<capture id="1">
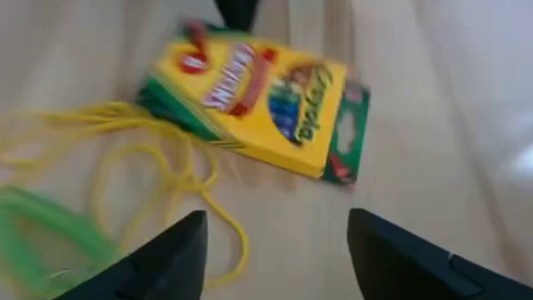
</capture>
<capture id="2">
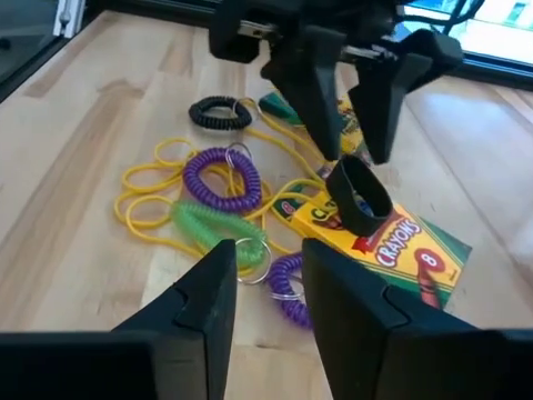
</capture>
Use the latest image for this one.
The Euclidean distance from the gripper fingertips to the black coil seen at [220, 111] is 227 mm.
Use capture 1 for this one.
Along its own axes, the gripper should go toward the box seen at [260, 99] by 7 mm left and 25 mm up.
